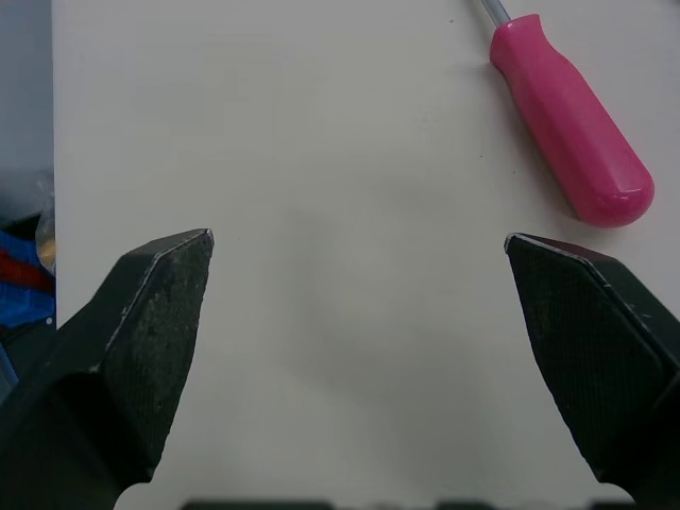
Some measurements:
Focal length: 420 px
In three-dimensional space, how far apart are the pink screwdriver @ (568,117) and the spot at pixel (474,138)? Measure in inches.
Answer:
I get 1.4 in.
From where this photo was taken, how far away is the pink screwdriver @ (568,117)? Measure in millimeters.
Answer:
It's 141 mm away.
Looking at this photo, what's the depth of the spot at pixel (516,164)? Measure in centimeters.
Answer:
Maybe 15.5 cm.
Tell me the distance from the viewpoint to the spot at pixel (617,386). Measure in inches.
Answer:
Around 2.4 in.
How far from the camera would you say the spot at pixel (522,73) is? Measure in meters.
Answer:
About 0.159 m.
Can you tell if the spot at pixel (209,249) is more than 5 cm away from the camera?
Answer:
yes
